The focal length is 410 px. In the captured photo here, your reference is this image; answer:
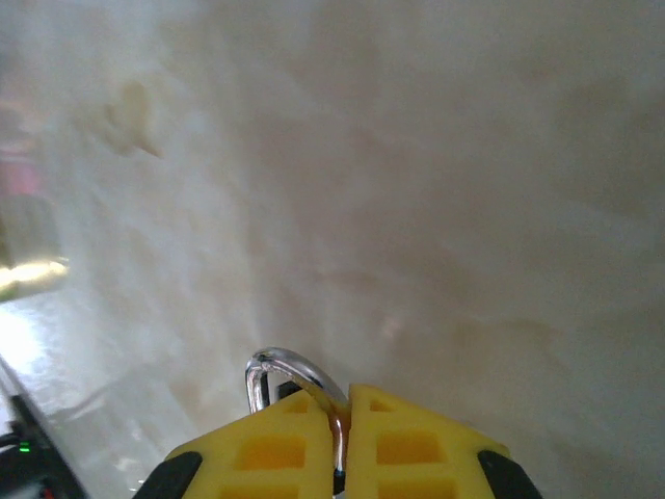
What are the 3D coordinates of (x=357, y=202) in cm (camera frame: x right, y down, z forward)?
(0.6, -1.2, 9.3)

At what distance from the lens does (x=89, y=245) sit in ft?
0.701

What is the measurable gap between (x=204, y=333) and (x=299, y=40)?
10.6 cm

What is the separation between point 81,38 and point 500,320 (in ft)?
0.631

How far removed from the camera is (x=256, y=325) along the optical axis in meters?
0.129

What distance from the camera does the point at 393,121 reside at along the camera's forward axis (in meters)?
0.083

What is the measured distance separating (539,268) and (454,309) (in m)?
0.019

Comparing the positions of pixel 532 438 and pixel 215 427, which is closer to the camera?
pixel 532 438

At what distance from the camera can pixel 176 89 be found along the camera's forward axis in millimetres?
131

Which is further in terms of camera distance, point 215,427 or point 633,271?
point 215,427

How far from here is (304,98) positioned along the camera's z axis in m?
0.097

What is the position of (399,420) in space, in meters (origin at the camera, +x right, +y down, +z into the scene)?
(0.012, 0.030, 0.074)

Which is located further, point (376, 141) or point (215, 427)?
point (215, 427)

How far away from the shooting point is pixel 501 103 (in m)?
0.069

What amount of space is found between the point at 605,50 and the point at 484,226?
0.032m

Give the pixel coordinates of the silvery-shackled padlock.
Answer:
[296,362]

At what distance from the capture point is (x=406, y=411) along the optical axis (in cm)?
7.8

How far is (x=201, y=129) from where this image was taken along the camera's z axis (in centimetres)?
12.6
